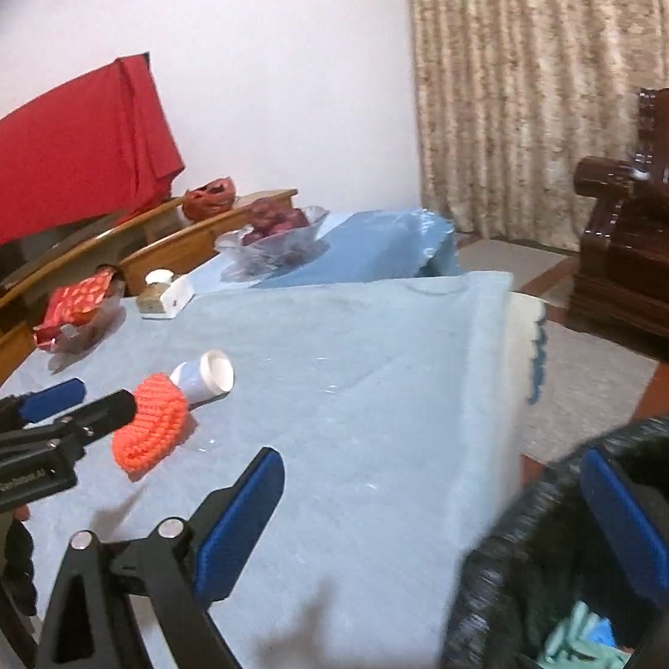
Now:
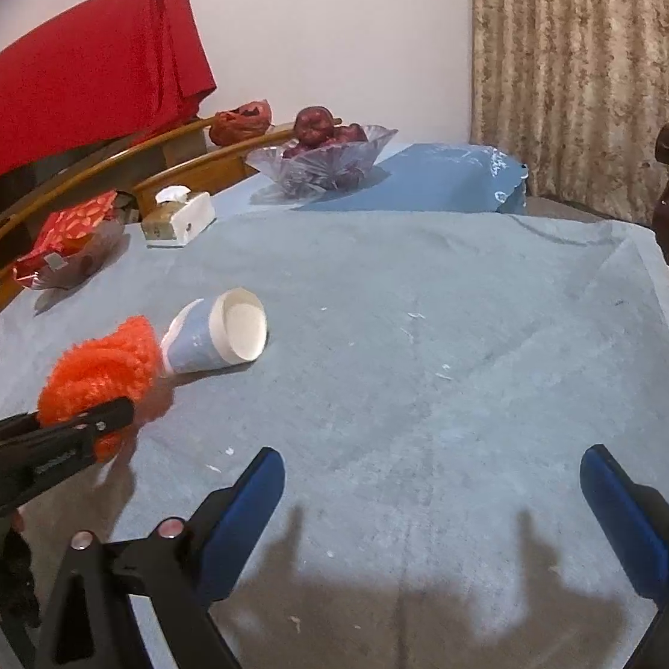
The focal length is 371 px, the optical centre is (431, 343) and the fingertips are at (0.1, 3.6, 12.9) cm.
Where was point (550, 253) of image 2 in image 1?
[419, 305]
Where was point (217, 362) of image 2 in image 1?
[207, 394]
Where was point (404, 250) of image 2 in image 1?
[324, 314]
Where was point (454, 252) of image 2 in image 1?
[355, 312]
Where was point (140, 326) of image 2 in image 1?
[163, 381]
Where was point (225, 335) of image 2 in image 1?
[211, 376]
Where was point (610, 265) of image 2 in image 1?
[454, 307]
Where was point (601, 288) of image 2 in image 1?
[443, 325]
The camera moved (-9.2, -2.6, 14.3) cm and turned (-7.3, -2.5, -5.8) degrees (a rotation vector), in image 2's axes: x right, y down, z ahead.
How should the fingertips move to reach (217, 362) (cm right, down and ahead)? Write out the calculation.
In image 1: (207, 394)
Lens distortion: too large to triangulate
Depth by eye ~ 21.7 cm
Right of the camera ~ -14.2 cm
Down from the camera ~ 1.3 cm
Offset = (right, down, depth) - fingertips = (-14.2, 1.3, 21.7) - (0.1, 3.6, 12.9) = (-14.3, -2.3, 8.8) cm
Between the fingers? no
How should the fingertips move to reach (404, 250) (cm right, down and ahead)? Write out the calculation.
In image 1: (324, 314)
Lens distortion: too large to triangulate
Depth by eye ~ 33.5 cm
Right of the camera ~ -2.5 cm
Down from the camera ~ -8.6 cm
Offset = (right, down, depth) - fingertips = (-2.5, -8.6, 33.5) - (0.1, 3.6, 12.9) = (-2.6, -12.2, 20.6) cm
Between the fingers? no
